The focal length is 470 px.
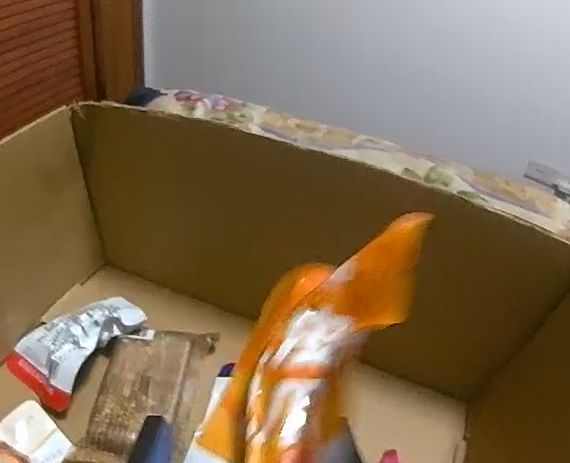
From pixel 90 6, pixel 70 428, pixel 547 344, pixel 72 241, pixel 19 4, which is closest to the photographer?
pixel 547 344

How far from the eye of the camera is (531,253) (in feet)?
0.646

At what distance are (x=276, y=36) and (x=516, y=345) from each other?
185.7 cm

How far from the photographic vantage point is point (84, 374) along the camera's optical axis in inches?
9.51

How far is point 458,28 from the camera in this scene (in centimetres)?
157.0

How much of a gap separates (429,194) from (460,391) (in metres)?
0.125

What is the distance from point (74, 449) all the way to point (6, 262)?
11.4cm

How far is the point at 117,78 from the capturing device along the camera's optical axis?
6.172ft

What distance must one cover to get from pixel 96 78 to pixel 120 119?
0.951 meters

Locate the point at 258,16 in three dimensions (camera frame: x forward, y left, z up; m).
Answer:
(1.820, 0.094, 0.913)

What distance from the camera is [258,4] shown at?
5.867 ft

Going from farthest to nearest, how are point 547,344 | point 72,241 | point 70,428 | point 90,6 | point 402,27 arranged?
point 402,27 > point 90,6 > point 72,241 > point 70,428 > point 547,344

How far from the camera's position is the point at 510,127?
66.74 inches

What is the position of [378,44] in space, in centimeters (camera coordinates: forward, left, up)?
(172.7, -37.6, 75.0)

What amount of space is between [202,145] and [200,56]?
195.4cm

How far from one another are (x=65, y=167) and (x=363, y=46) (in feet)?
5.602

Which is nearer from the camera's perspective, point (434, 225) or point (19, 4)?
point (434, 225)

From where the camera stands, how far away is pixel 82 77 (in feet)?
3.402

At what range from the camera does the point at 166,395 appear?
8.64 inches

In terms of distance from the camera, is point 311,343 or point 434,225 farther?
point 434,225

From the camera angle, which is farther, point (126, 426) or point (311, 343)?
point (126, 426)

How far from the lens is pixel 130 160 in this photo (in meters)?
0.264

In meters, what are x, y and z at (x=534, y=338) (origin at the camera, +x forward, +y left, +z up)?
(0.209, -0.129, -0.049)
